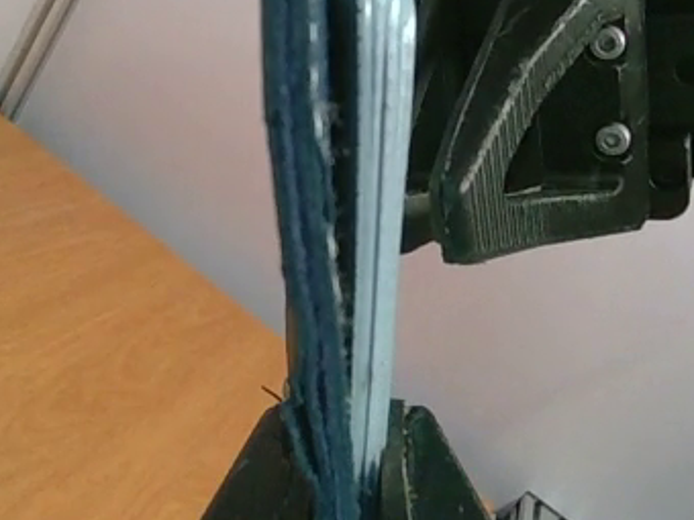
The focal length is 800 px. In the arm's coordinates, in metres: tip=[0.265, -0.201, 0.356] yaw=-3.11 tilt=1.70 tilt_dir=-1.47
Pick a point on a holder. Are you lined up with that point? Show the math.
Holder: at (327, 194)
Where the gripper would land if lowered straight down: below the image
Offset right in the image: about -0.021 m
Offset up in the image: about -0.018 m (measured in the arm's xy plane; from this camera angle, the point appears above the landing spot)
Image right, in the arm's axes = (cos(yaw), sin(yaw)) = (cos(-3.11), sin(-3.11)) = (-1.000, -0.032)
Image up, in the arm's axes = (-sin(yaw), cos(yaw)) = (0.032, -1.000)
Move = offset right * image right + offset up * image up = -0.021 * (-1.000, -0.032) + (-0.018) * (0.032, -1.000) = (0.020, 0.019) m
Target = tip + move = (0.265, -0.201) + (0.020, 0.019) = (0.285, -0.182) m
Distance to move = sqrt(0.020^2 + 0.019^2) = 0.028 m
Lined up (within 0.02 m)? 0.028 >= 0.02, so no
